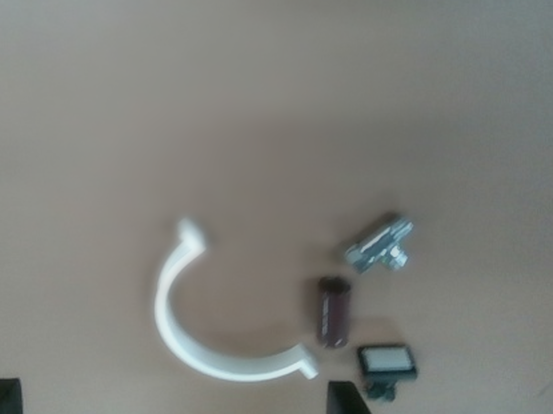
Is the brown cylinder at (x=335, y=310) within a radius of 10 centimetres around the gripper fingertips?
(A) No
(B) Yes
(A) No
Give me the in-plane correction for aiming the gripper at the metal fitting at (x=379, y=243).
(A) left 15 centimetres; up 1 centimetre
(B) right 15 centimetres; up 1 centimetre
(B) right 15 centimetres; up 1 centimetre
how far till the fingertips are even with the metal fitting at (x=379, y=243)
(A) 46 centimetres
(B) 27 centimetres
(B) 27 centimetres
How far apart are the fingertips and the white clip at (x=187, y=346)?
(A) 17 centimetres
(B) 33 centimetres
(B) 33 centimetres
